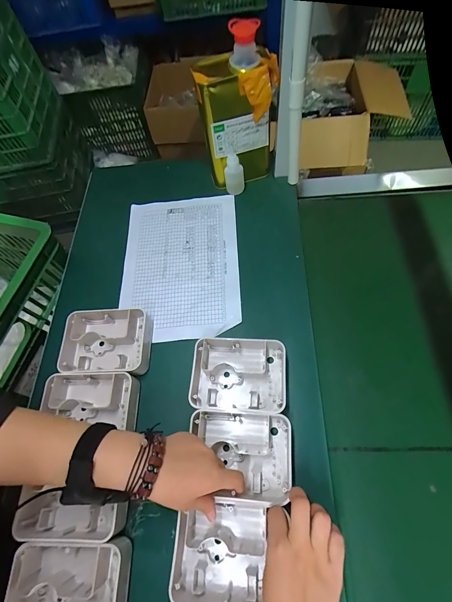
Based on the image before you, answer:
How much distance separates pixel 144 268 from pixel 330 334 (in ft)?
1.12

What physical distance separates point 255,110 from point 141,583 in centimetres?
66.4

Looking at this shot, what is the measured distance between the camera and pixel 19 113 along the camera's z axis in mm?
1103

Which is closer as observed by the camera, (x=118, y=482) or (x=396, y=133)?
(x=118, y=482)

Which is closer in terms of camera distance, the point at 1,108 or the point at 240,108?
the point at 240,108

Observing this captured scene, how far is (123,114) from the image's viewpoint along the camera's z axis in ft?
4.77

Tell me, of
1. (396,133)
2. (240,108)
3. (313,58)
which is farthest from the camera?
(396,133)

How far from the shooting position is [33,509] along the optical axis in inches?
15.27

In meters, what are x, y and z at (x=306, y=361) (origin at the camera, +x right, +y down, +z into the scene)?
(0.121, 0.091, 0.455)

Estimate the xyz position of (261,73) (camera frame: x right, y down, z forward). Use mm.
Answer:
(50, -320, 426)

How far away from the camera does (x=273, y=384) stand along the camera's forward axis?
17.14 inches

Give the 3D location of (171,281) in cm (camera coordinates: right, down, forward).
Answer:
(-9.6, -3.3, 53.3)

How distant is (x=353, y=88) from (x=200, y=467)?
149.0cm

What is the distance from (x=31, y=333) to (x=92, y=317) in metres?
0.14

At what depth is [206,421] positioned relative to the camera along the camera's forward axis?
1.385 ft

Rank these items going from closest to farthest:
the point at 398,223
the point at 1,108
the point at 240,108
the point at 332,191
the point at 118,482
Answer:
the point at 118,482 → the point at 240,108 → the point at 398,223 → the point at 332,191 → the point at 1,108

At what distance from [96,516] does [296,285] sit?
0.43m

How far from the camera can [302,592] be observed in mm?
274

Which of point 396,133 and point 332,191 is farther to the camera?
point 396,133

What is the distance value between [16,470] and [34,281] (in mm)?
330

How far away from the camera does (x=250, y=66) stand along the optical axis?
44.0 cm

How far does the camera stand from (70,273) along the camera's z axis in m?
0.71

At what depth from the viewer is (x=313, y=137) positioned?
47.21 inches
